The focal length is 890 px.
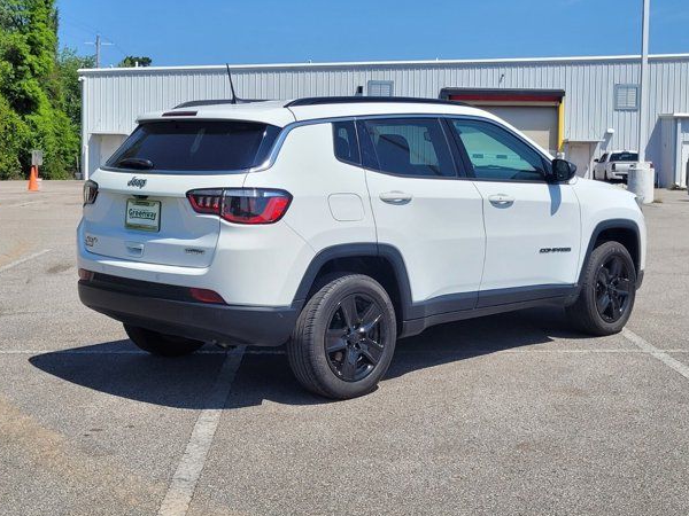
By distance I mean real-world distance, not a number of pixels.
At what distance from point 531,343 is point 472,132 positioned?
6.13ft

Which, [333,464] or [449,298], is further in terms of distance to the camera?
[449,298]

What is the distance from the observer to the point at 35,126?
46861 millimetres

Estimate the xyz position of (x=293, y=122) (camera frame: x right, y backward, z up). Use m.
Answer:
(-0.31, -5.35, 0.82)

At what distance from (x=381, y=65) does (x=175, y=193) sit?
37.2 meters

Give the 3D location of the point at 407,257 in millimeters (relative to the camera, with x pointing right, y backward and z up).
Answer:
(401, -5697, 4)

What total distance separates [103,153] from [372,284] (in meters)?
42.6

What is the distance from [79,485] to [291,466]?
100 cm

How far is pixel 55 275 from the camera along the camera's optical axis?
422 inches

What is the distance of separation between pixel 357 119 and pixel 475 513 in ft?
9.08

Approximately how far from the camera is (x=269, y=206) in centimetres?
502

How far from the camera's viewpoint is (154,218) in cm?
534

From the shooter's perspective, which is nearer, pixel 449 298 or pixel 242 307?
pixel 242 307

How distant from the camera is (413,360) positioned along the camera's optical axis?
6605mm

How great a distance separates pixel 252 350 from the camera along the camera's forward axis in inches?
274

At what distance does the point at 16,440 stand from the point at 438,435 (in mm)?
2258

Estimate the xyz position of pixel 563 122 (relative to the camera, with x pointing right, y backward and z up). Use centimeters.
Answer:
(1003, -4069, 624)

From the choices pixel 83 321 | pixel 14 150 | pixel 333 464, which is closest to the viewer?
pixel 333 464

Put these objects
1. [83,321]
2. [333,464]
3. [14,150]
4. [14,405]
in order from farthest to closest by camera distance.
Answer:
[14,150] → [83,321] → [14,405] → [333,464]

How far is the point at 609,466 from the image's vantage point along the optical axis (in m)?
4.40

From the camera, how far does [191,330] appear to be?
5215mm

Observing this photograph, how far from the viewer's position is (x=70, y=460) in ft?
14.7

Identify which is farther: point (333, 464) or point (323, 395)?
point (323, 395)
